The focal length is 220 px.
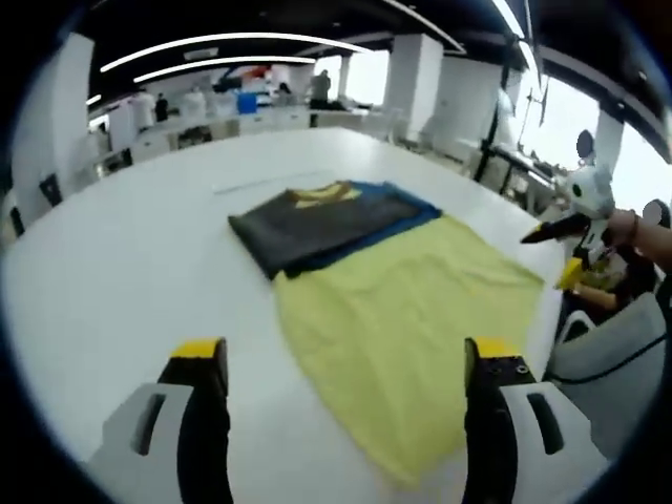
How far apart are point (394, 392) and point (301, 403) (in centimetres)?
7.4

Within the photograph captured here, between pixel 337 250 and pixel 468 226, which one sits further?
pixel 468 226

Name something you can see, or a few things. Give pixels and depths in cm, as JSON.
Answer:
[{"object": "thin pale strip", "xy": [247, 185], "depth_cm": 42.1}]

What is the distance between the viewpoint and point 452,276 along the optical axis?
0.867 ft

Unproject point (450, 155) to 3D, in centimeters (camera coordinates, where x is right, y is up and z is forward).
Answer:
(227.4, 190.8, 408.8)

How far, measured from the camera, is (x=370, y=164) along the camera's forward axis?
0.598 metres

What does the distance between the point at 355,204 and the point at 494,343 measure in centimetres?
32.3

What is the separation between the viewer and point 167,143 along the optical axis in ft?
4.787

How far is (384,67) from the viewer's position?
387.3cm

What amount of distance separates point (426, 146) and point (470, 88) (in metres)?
2.046

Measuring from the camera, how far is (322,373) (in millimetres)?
158

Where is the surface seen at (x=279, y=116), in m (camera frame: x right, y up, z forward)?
(-0.682, 1.370, 2.004)

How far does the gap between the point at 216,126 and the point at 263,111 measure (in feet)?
7.809

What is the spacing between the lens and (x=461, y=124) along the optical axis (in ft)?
11.886

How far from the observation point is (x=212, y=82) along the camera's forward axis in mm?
4022

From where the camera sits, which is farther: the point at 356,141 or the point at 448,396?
the point at 356,141

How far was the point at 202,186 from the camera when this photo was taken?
1.349ft
